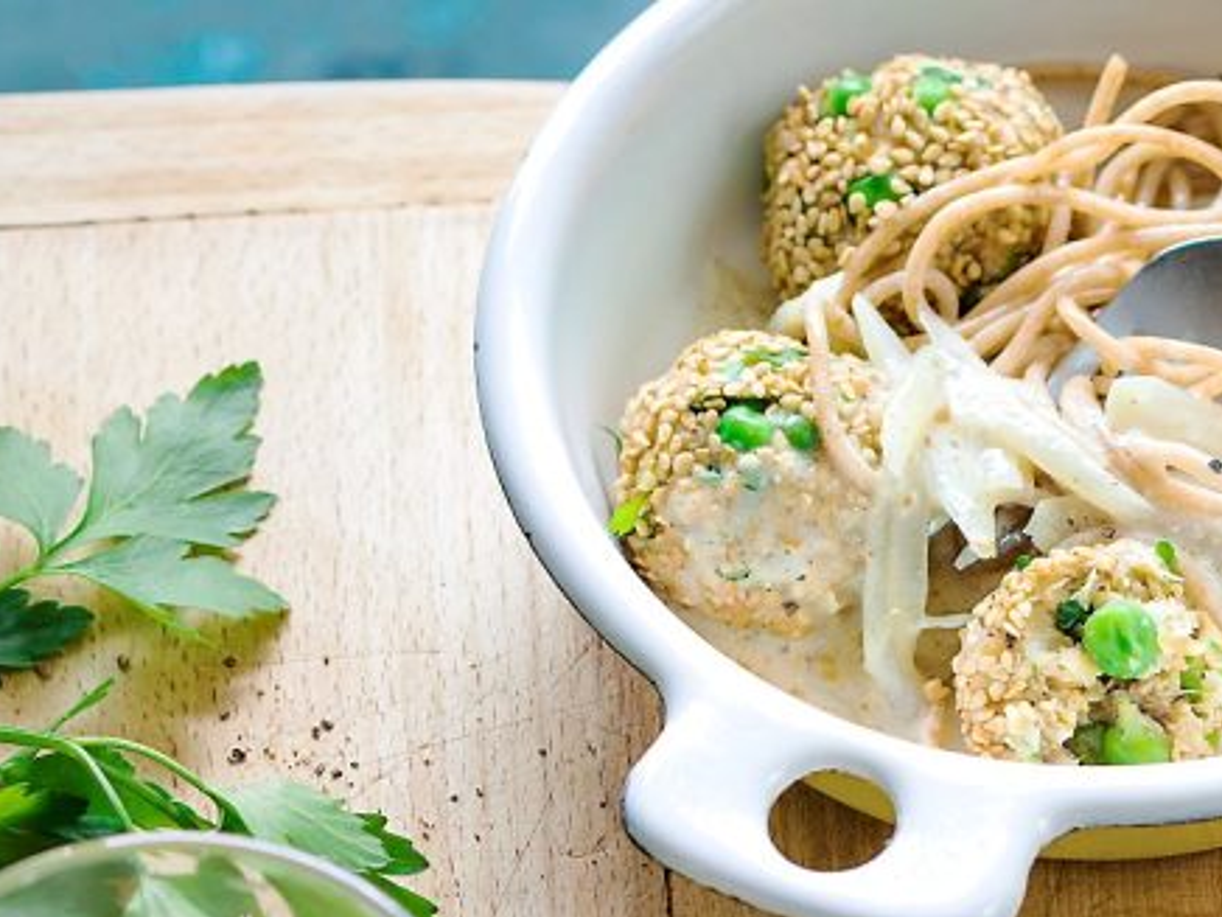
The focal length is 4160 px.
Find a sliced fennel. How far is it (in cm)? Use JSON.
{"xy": [901, 545], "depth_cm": 60.8}
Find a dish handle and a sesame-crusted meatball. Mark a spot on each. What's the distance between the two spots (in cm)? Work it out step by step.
Dish handle: pixel (875, 898), depth ≈ 54.9 cm
Sesame-crusted meatball: pixel (744, 483), depth ≈ 59.6 cm
Gap across the image ≈ 6.1 cm
Depth gap = 59.6 − 54.9 = 4.7 cm
Straight-line distance = √(gap across the image² + depth gap²) = √(6.1² + 4.7²) = 7.7 cm
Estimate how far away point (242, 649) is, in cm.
63.5
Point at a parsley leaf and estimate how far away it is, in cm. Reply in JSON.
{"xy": [121, 520], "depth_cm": 62.8}
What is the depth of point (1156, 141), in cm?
64.8
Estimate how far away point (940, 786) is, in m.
0.561
